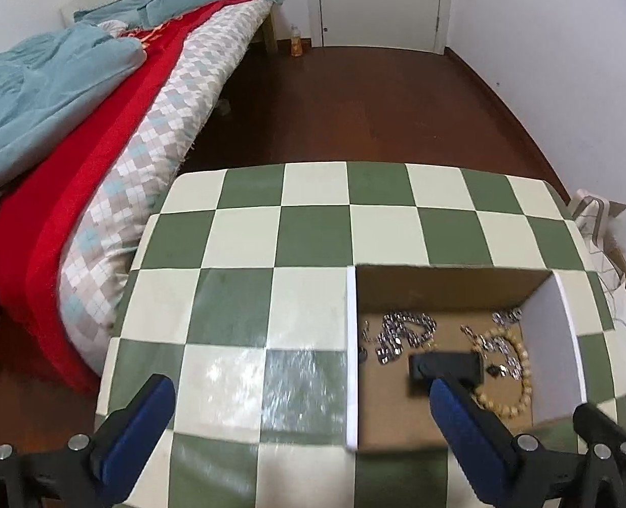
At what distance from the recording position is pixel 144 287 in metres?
0.292

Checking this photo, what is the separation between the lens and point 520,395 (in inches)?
8.28

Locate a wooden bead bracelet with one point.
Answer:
[509, 373]

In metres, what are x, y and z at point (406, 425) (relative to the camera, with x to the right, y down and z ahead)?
(0.076, 0.133, 0.209)

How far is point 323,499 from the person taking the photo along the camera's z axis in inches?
7.06

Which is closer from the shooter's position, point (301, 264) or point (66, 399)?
point (301, 264)

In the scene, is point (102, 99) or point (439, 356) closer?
point (439, 356)

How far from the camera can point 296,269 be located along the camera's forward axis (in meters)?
0.295

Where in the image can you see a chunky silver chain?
(400, 335)

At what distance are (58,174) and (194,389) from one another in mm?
404

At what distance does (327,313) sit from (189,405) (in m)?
0.145

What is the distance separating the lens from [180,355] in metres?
0.250

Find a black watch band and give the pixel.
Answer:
[445, 366]

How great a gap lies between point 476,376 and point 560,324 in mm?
88

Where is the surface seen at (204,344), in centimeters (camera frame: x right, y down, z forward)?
(-9.6, 7.9, 25.5)

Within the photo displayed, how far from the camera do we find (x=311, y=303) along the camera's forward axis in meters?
0.274

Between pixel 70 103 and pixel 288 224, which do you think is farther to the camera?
pixel 70 103

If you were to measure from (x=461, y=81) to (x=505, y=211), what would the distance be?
1696 millimetres

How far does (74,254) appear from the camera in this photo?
29.4cm

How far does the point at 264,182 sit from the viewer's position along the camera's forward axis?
1.202 feet

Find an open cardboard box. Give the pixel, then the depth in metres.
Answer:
(352, 347), 0.179 metres
